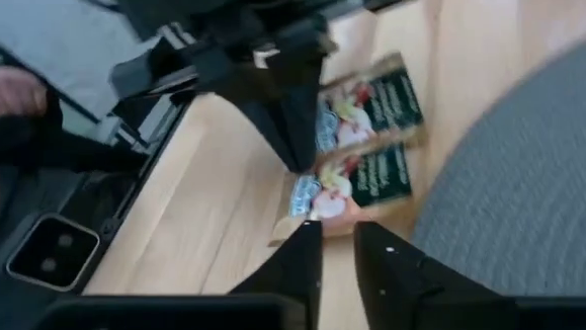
Q: How far is point (577, 232) from point (116, 262)? Answer in centimeters. Digits only.
A: 26.8
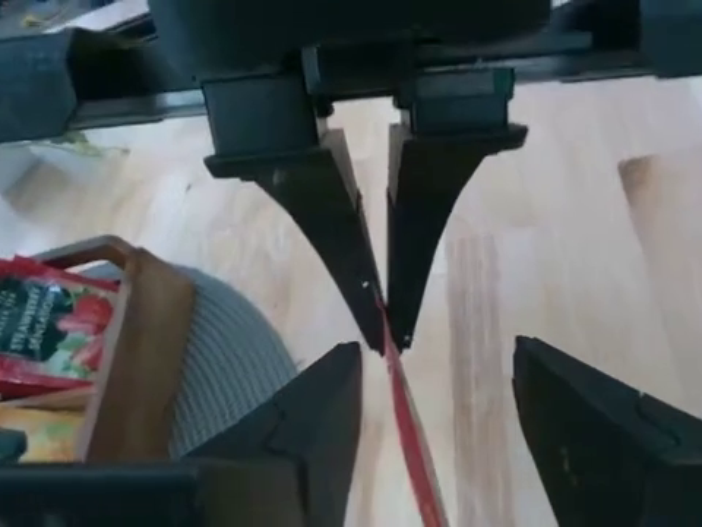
Q: How far is point (679, 341) from point (478, 347)? Answer in centimeters. Digits only.
A: 8.0
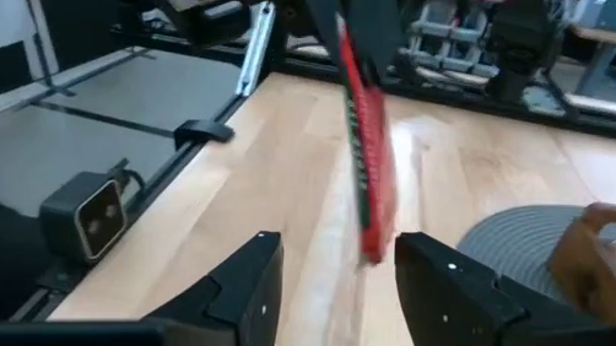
Q: How far is point (193, 6) from point (39, 75)? Answer in centimeters. Digits only.
A: 261.4
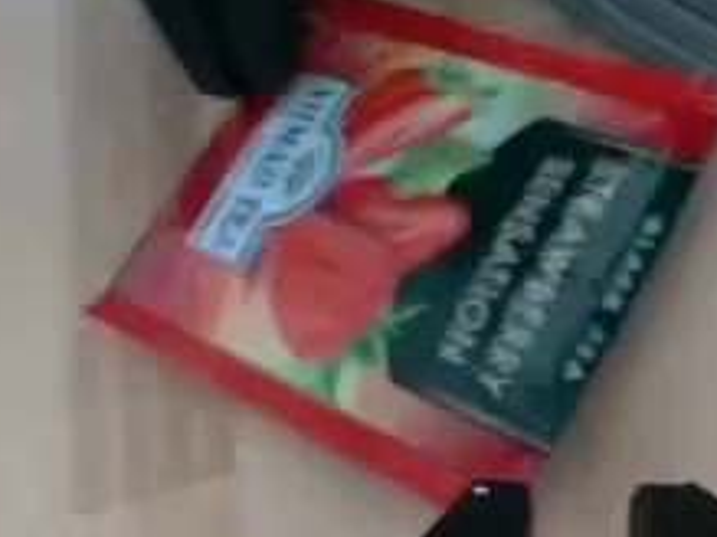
Q: How far is point (18, 315) from point (18, 8)? Answer in centimeters. Digits only.
A: 6.2
